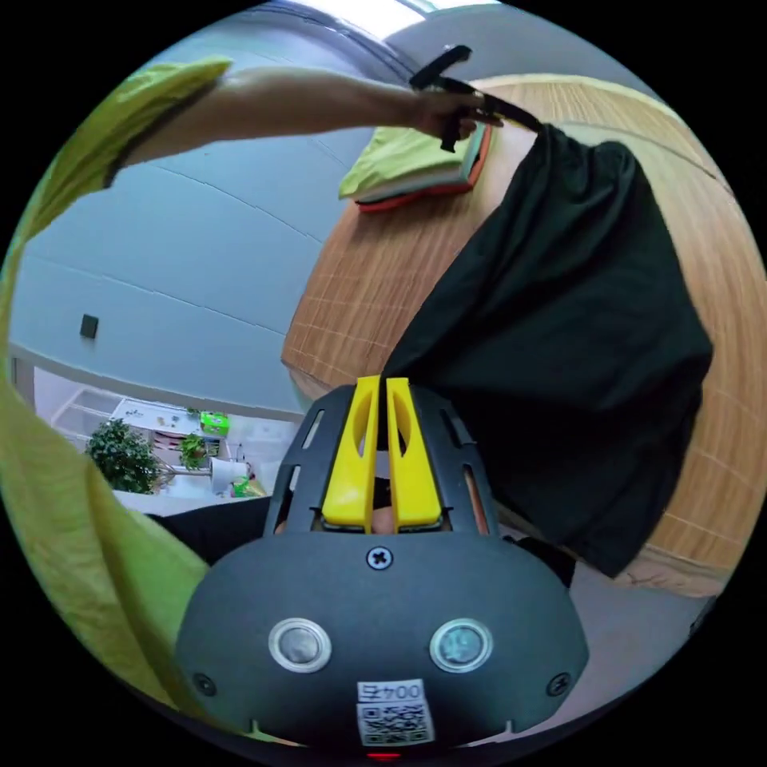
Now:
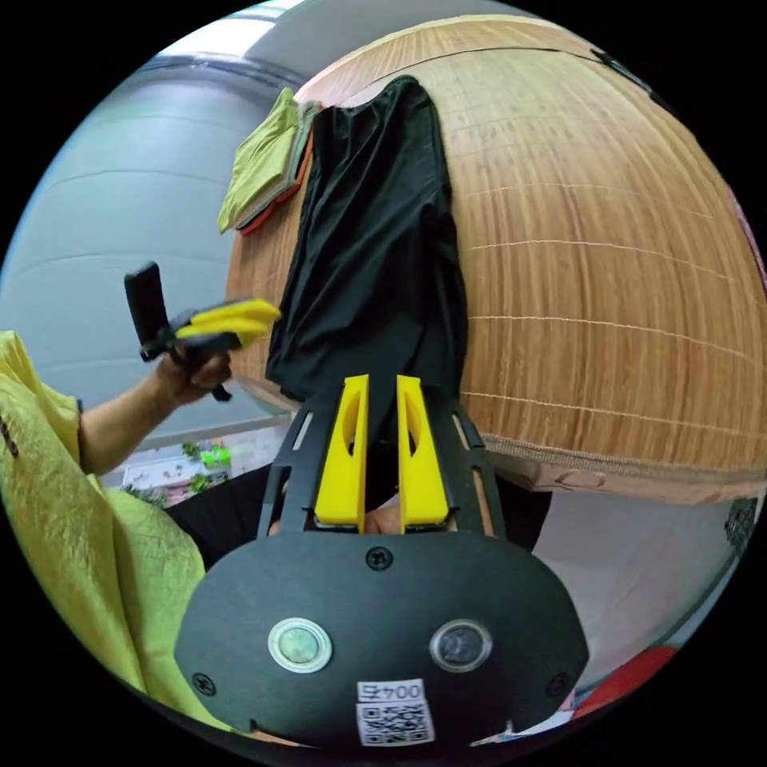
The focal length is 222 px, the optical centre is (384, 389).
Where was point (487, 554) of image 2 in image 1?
on the gripper
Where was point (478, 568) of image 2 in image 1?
on the gripper
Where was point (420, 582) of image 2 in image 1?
on the gripper
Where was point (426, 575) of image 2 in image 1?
on the gripper
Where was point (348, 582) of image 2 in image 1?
on the gripper
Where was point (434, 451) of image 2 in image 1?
moved
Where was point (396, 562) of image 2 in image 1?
on the gripper
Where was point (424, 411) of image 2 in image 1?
moved
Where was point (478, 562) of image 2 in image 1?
on the gripper
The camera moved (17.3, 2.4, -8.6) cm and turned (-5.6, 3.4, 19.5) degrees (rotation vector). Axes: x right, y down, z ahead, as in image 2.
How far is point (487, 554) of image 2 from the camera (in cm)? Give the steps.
Match in image 1: it moves with the camera, so can't triangulate
Depth by eye ~ 4.3 cm
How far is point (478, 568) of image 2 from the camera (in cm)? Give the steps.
Match in image 1: it moves with the camera, so can't triangulate
Depth by eye ~ 4.1 cm
